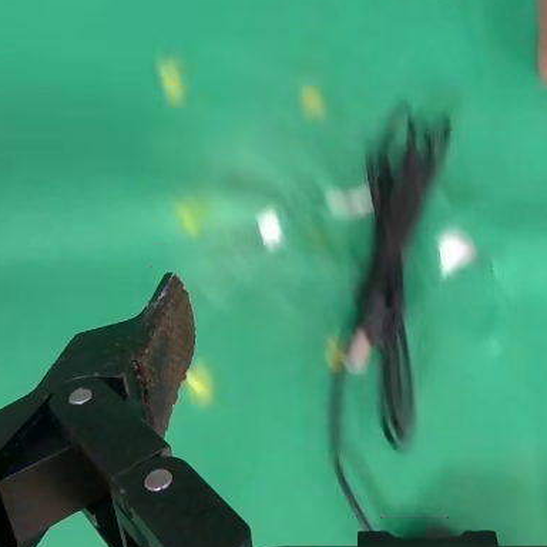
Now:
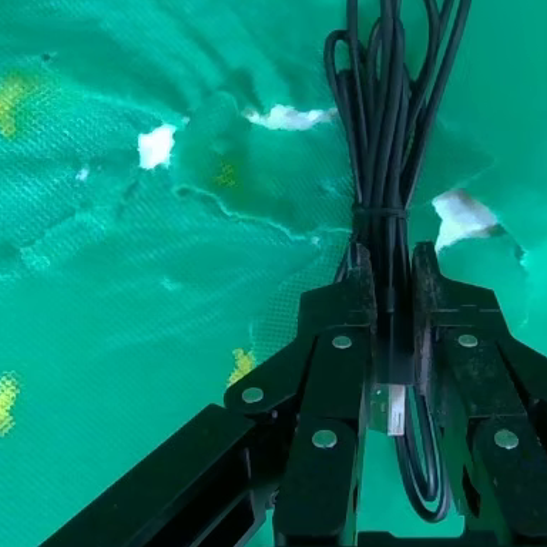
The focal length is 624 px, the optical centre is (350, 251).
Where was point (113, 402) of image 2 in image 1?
[265, 376]
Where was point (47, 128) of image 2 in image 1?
[215, 226]
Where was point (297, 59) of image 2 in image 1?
[343, 171]
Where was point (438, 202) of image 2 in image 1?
[438, 243]
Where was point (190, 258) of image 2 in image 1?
[298, 289]
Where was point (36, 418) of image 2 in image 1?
[224, 388]
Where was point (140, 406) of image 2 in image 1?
[280, 378]
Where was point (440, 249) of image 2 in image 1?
[444, 271]
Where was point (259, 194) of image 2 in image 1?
[333, 249]
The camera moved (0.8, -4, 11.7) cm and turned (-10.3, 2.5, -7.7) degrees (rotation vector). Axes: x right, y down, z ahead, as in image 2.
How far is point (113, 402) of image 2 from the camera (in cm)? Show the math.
Same point in image 1: (265, 376)
Lens distortion: small
With the camera's turn undone = (265, 376) rotated by (10.3, -2.5, 7.7) degrees = (230, 249)
Disparity in y = 249 - 402 = -153 px
Pixels from centre = 249 - 251 = -2 px
Depth = (focal length * move down - pixels from centre * move ahead) / disparity = (624 * (-4) - (-2) * 11.7) / (-153) = (-2496 - (-23.4)) / (-153) = -2472.6 / (-153) = 16.2 cm
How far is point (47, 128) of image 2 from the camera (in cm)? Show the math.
Same point in image 1: (215, 226)
Lens distortion: small
With the camera's turn undone = (215, 226) rotated by (10.3, -2.5, 7.7) degrees = (195, 90)
Disparity in x = 195 - 47 = 148 px
Pixels from centre = 195 - 350 = -155 px
Depth = (focal length * move right - pixels from centre * move ahead) / disparity = (624 * 0.8 - (-155) * 11.7) / 148 = (499.2 - (-1813.5)) / 148 = 2312.7 / 148 = 15.6 cm
